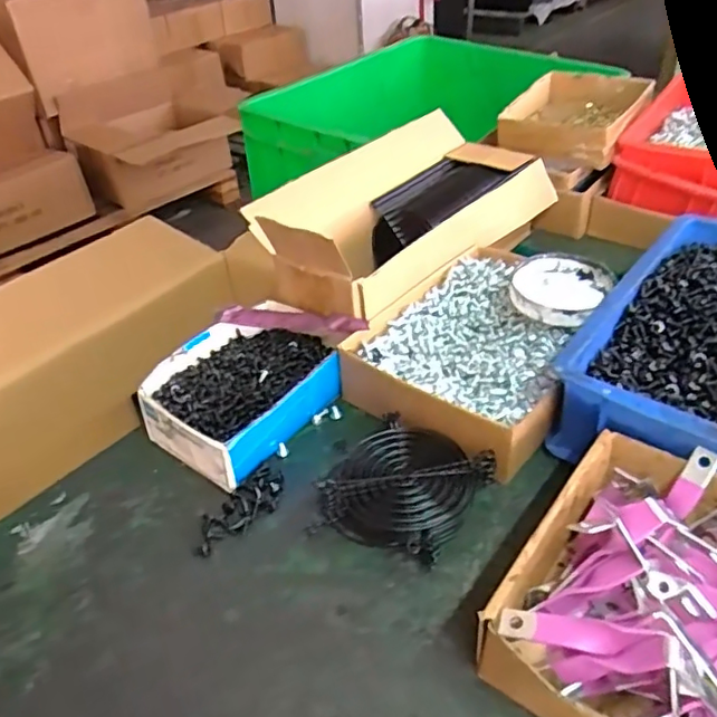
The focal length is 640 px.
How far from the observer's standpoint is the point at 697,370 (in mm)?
482

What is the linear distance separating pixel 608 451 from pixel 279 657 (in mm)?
243

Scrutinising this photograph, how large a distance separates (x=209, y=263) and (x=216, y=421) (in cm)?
53.1

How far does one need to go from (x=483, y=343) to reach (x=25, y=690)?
0.405m

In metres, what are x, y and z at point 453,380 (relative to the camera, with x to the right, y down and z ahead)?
(0.076, 0.017, 0.507)

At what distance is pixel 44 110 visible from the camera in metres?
2.220

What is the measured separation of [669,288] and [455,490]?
249 mm

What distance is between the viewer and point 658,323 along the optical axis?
50.1 cm

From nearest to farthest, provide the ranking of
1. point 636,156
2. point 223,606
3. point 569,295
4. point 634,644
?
point 634,644 < point 223,606 < point 569,295 < point 636,156

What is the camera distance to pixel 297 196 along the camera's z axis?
1.985 feet

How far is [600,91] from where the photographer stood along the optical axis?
814 millimetres

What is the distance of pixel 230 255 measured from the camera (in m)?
0.993

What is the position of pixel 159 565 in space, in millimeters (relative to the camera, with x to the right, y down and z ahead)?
(-133, 138, 426)

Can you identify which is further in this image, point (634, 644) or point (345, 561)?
point (345, 561)

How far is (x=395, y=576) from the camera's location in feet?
1.340

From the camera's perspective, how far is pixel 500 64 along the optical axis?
4.442 ft

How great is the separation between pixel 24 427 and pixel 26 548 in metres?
0.330

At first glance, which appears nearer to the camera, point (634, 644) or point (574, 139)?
point (634, 644)

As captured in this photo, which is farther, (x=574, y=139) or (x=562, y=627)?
(x=574, y=139)

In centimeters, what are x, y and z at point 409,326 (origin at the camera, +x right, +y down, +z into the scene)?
(4.4, -2.7, 55.3)

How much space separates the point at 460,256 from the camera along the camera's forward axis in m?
0.610

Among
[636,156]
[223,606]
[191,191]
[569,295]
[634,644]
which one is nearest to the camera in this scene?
[634,644]

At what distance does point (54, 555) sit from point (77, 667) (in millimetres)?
91
